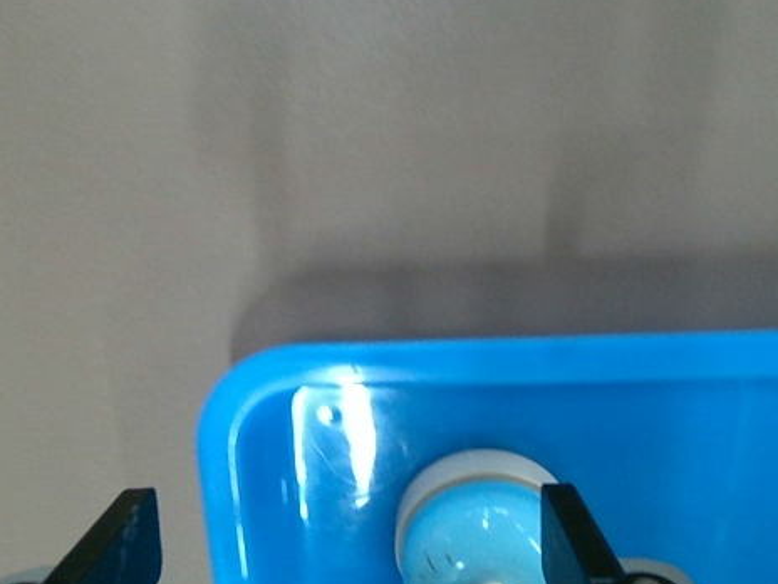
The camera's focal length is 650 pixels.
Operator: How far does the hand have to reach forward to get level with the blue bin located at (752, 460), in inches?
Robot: About 2.3 in.
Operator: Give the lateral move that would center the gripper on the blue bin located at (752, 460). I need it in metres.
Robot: 0.137 m right.
